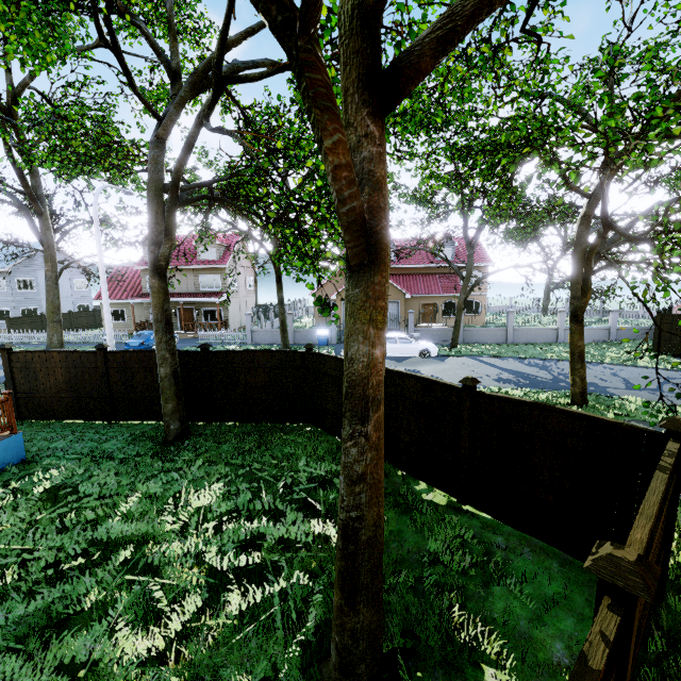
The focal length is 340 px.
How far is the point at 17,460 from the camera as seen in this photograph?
8523 millimetres

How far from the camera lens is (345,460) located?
342 centimetres

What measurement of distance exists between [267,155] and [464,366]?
15844 millimetres

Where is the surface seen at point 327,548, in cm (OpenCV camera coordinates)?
(-22, 347, 568)

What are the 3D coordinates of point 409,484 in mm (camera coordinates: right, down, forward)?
(1516, 3186, 7523)

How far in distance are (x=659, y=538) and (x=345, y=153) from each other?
18.2 ft

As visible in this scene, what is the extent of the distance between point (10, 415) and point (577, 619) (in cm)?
1205

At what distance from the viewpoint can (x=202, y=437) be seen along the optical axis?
32.6 ft

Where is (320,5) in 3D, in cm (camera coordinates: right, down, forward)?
(-14, -232, 236)

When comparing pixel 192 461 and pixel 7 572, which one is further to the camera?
pixel 192 461

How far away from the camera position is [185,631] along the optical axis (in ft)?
13.7

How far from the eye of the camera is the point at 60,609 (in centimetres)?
459

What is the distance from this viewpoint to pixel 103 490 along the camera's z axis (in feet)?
23.5

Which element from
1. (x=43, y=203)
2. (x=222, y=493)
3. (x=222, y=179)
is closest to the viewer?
(x=222, y=493)

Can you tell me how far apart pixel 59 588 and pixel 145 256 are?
102ft

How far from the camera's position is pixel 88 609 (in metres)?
4.92

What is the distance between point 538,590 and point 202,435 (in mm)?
8344

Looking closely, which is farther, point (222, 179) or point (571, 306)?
point (571, 306)

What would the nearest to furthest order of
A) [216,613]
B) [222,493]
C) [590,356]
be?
1. [216,613]
2. [222,493]
3. [590,356]

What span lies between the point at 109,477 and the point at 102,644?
14.9ft

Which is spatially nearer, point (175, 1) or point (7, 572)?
point (7, 572)

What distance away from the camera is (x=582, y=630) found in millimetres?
4270

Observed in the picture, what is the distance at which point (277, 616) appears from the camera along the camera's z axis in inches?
171
